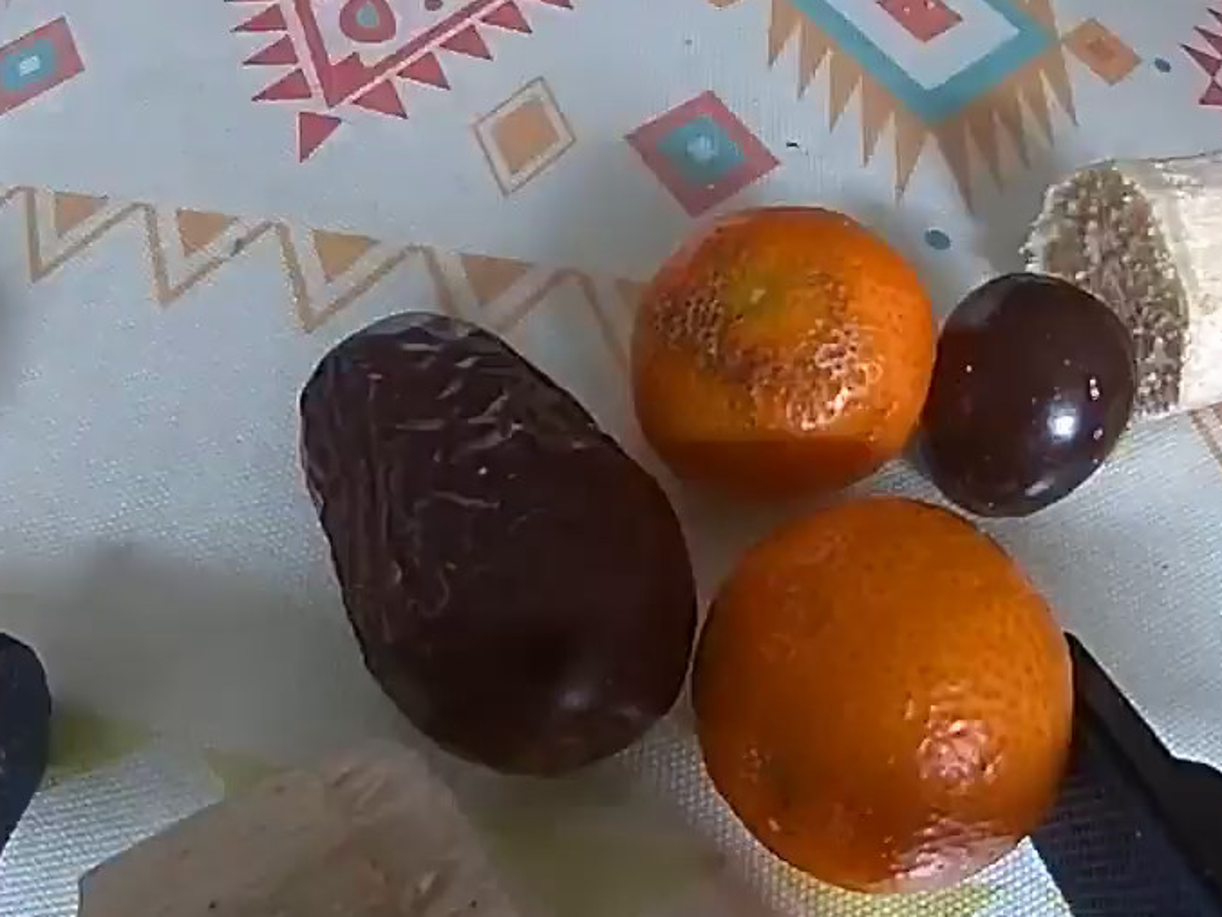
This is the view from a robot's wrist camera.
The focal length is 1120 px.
closer to camera (the orange at (883,670) vs the dark purple round fruit at (1033,384)) - The orange.
the big dark-brown wrinkled date-shaped fruit at (510,556) width (real) - 3.1 cm.
distance camera to the big dark-brown wrinkled date-shaped fruit at (510,556) - 9.6 cm.
